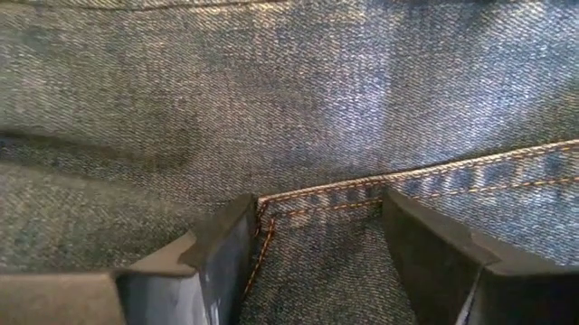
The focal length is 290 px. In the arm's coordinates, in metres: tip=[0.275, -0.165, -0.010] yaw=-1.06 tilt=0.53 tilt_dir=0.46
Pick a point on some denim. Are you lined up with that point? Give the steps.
Denim: at (317, 212)
Going straight down, the gripper lands at: (318, 213)
Offset right in the picture ≈ -0.001 m
Offset up in the picture ≈ 0.000 m
Picture right, in the arm's axes = (cos(yaw), sin(yaw)) = (cos(-1.06), sin(-1.06)) = (0.489, -0.872)
Picture up, in the arm's axes = (-sin(yaw), cos(yaw)) = (0.872, 0.489)
Move = offset right * picture right + offset up * picture up = -0.001 * (0.489, -0.872) + 0.000 * (0.872, 0.489) = (0.000, 0.001) m
New position = tip + move = (0.275, -0.165) + (0.000, 0.001) = (0.275, -0.164) m
Distance to move = sqrt(0.000^2 + 0.001^2) = 0.001 m
Lined up (within 0.02 m)? 0.001 < 0.02, so yes
